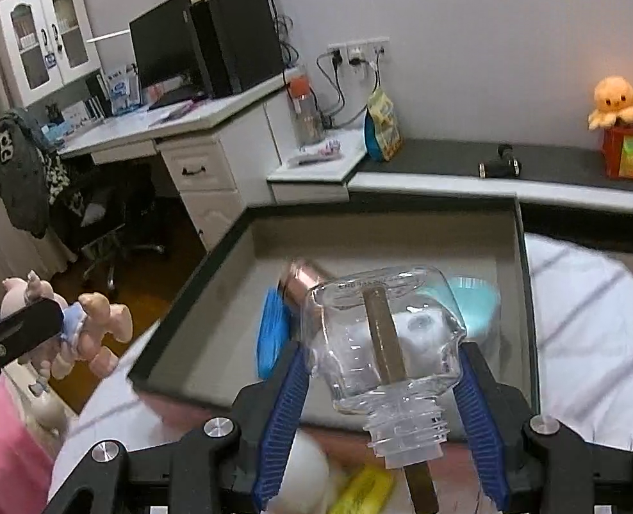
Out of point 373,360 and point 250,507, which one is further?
point 373,360

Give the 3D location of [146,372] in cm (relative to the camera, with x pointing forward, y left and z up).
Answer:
(28.0, 13.5, -8.9)

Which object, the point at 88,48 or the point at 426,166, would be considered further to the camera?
the point at 88,48

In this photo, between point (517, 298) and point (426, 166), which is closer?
point (517, 298)

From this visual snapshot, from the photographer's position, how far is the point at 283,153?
1.394 meters

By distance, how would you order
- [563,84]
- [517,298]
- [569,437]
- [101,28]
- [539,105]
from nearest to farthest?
[569,437] < [517,298] < [563,84] < [539,105] < [101,28]

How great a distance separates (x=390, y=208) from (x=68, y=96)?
2.470 m

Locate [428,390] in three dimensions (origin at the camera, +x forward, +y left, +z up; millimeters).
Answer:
(103, -30, -38)

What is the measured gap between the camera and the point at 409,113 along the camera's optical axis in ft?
4.355

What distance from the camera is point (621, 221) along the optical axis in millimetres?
818

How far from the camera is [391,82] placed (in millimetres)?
1287

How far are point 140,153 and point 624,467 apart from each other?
1.524 meters

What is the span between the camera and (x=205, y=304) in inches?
13.97

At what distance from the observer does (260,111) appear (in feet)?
4.142

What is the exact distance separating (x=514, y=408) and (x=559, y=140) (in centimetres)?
133.7

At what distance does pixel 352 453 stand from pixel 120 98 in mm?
2346

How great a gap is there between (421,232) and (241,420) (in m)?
0.312

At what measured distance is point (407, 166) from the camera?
1.205 metres

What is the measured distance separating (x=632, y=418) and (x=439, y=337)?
0.635 ft

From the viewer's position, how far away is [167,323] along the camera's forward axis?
0.309 metres

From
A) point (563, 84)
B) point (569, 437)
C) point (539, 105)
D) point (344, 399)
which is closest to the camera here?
point (569, 437)

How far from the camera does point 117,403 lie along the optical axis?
314 mm

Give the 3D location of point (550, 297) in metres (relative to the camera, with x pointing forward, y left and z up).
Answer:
(0.283, -0.190, -0.034)
